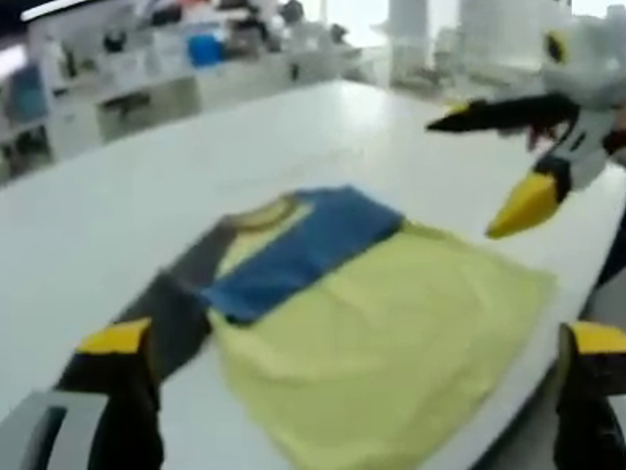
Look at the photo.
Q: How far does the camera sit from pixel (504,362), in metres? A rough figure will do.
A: 0.29 metres
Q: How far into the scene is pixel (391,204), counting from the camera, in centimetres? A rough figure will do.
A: 55 centimetres
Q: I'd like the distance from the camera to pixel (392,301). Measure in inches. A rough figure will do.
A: 15 inches
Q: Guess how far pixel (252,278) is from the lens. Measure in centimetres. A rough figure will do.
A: 44 centimetres
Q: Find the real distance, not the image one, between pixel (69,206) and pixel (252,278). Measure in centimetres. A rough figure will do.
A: 53 centimetres
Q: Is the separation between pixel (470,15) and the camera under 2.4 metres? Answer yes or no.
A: no
